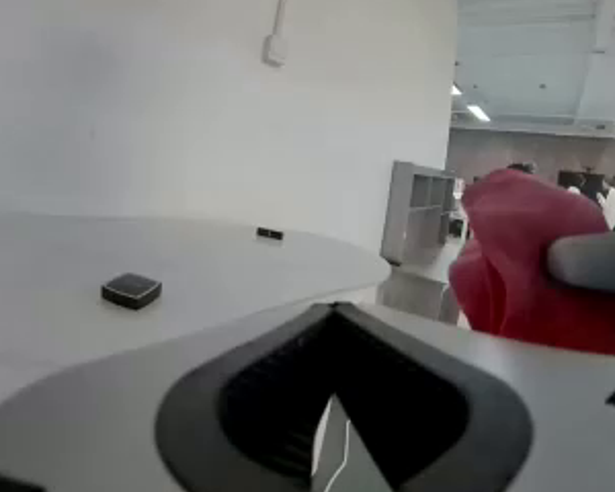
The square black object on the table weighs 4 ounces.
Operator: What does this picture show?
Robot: A gripper's view of a white table with small dark objects on it, and a crumpled red cloth held up at the right, in a bright room with white walls.
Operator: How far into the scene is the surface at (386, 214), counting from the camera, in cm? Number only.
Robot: 174
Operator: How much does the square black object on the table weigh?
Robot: It weighs 4 ounces.
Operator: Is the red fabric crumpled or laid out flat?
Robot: Crumpled
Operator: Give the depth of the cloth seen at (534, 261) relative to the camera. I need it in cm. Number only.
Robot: 14
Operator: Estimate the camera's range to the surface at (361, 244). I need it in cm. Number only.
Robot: 163
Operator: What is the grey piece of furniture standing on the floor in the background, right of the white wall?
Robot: A shelf unit
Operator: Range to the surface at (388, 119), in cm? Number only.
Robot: 150
